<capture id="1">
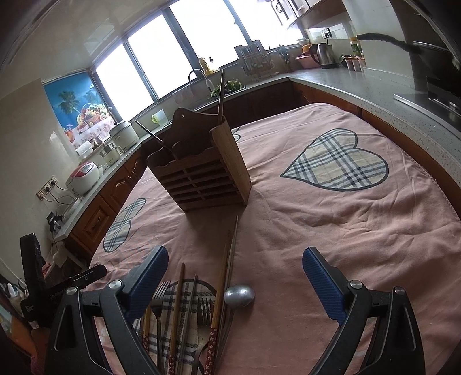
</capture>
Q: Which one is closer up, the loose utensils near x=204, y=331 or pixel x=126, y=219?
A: loose utensils near x=204, y=331
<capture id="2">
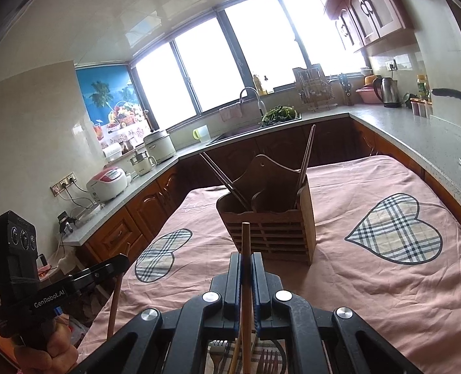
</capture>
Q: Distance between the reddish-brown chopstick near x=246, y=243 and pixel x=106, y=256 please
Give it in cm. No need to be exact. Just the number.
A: 115
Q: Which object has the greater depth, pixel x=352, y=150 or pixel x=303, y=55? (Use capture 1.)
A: pixel x=303, y=55
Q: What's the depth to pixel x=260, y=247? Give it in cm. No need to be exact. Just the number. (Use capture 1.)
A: 23
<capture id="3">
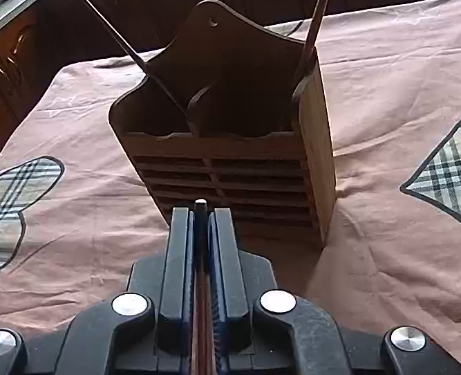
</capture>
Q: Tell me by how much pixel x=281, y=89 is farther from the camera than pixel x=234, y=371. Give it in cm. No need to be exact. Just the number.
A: 23
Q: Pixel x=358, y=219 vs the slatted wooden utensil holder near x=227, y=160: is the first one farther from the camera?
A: Yes.
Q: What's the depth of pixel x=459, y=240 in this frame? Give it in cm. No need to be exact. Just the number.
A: 29
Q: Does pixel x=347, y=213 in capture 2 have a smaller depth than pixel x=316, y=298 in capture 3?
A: No.
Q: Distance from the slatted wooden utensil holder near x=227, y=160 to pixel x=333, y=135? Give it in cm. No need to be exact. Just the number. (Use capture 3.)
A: 16
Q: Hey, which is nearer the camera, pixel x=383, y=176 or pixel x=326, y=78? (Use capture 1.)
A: pixel x=383, y=176
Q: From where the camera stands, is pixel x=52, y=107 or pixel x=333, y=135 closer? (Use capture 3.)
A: pixel x=333, y=135
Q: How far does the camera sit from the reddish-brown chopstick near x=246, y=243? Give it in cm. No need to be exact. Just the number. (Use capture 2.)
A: 12
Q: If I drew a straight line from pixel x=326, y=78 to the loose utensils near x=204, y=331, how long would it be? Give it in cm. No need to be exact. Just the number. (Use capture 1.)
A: 101
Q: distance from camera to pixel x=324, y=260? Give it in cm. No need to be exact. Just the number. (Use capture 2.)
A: 30
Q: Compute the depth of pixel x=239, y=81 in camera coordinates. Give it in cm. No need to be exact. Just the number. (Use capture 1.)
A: 152
